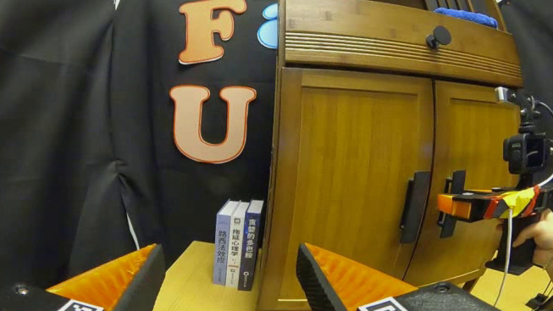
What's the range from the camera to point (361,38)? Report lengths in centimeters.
40.5 cm.
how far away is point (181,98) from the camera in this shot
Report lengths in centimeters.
96.0 cm.
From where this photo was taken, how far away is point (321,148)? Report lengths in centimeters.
42.6 cm.
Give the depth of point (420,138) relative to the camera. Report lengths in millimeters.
435 mm.
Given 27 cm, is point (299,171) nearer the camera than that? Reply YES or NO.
NO.
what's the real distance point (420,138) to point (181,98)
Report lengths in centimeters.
83.8 cm.
